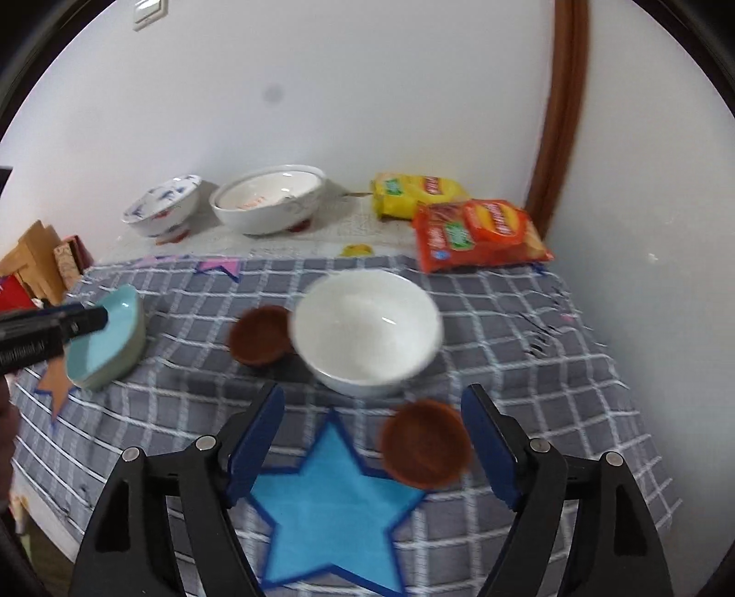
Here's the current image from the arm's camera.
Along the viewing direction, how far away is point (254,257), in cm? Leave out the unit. 37.0
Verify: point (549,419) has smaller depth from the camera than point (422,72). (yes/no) yes
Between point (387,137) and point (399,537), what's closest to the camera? point (399,537)
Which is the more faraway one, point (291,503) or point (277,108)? point (277,108)
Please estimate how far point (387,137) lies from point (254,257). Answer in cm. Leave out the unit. 32.9
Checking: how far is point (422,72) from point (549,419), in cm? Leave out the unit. 55.3
